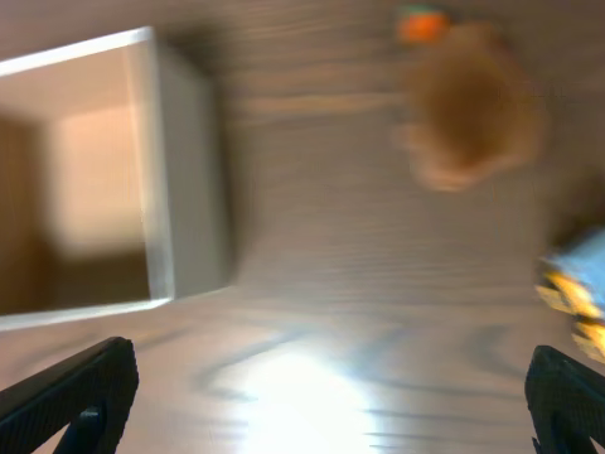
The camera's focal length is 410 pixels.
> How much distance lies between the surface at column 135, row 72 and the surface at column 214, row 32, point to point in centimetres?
I get 8.8 centimeters.
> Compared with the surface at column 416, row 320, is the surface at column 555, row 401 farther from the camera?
nope
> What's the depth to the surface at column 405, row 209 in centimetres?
Approximately 33.0 centimeters.
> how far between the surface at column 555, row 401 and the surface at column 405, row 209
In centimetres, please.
roughly 25.7 centimeters
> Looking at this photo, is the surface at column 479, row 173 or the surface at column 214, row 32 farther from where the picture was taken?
I'd go with the surface at column 214, row 32.
